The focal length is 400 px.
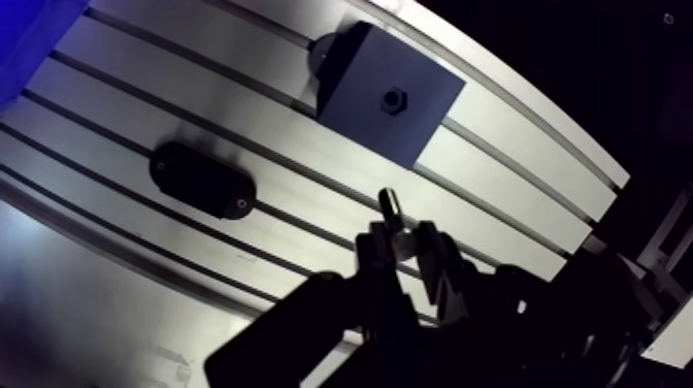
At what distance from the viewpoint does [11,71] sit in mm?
234

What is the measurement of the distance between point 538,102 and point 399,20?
0.150 m

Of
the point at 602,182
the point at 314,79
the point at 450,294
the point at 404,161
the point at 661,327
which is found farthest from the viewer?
the point at 661,327

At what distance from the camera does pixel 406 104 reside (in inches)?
9.96

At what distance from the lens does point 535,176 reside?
366 mm

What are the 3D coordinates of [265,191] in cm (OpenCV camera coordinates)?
(-6.0, -0.6, 35.7)

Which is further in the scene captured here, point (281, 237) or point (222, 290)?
point (222, 290)

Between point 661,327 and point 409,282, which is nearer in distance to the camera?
point 409,282

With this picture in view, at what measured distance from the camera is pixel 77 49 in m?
0.284

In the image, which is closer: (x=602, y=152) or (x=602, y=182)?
(x=602, y=152)

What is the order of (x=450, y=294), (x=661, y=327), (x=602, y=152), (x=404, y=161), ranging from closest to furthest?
(x=450, y=294) < (x=404, y=161) < (x=602, y=152) < (x=661, y=327)

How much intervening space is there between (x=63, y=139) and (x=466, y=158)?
38.9 centimetres

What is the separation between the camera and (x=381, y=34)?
9.09 inches

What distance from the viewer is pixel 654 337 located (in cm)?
85.0

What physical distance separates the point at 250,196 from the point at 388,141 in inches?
5.71

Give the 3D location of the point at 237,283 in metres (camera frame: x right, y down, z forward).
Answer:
(-0.101, 0.092, 0.413)

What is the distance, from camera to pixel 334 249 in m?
0.389

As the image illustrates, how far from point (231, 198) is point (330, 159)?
0.094 metres

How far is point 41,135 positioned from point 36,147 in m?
0.020

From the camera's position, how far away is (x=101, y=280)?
385mm

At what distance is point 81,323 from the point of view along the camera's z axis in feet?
1.375

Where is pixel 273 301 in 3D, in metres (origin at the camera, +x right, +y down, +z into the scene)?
(-0.063, 0.114, 0.421)

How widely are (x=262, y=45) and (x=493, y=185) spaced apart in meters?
0.246
